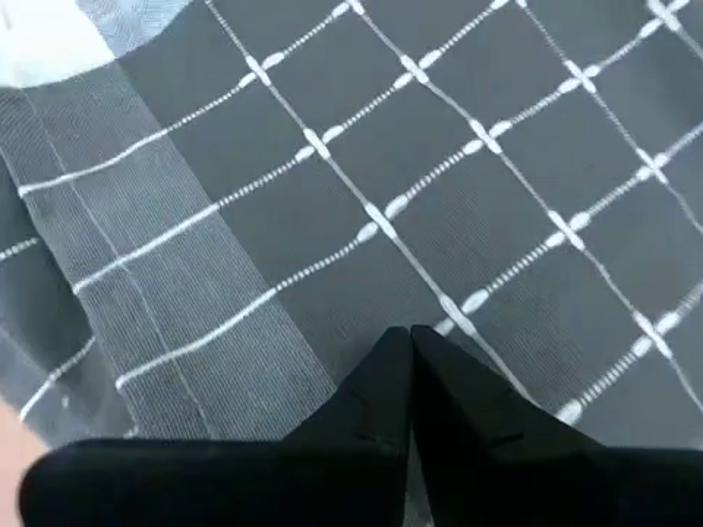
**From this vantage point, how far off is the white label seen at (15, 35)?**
Approx. 14.2 centimeters

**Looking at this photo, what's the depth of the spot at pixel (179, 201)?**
Approx. 13.0 centimeters

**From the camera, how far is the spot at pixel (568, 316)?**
Approx. 12.0 centimeters

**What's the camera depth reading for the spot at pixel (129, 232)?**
Approx. 12.6 centimeters

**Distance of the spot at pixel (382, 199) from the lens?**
Approx. 12.9 centimeters

